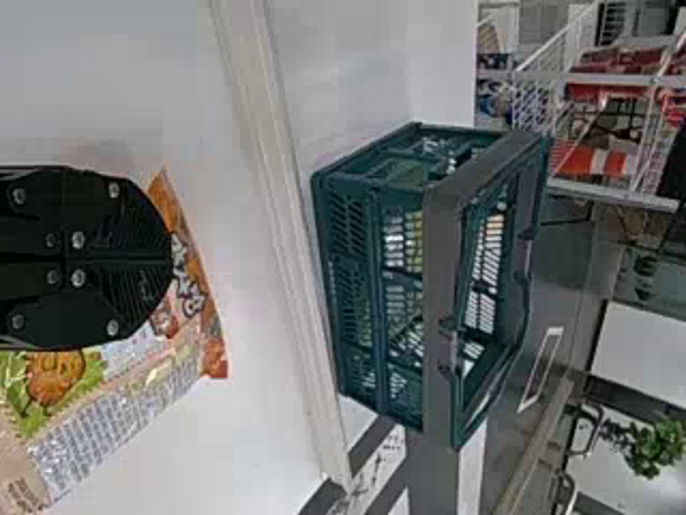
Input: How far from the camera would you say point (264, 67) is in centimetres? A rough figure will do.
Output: 33 centimeters.
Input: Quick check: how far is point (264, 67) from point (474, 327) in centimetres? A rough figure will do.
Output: 49 centimeters.
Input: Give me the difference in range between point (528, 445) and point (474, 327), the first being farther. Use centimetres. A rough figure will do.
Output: 608 centimeters.
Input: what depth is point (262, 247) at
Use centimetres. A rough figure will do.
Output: 42 centimeters.
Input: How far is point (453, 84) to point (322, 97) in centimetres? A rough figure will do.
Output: 27 centimeters.
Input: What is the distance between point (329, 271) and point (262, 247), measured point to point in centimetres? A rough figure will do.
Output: 10 centimeters.
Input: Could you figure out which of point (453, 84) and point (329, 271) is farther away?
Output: Point (453, 84).
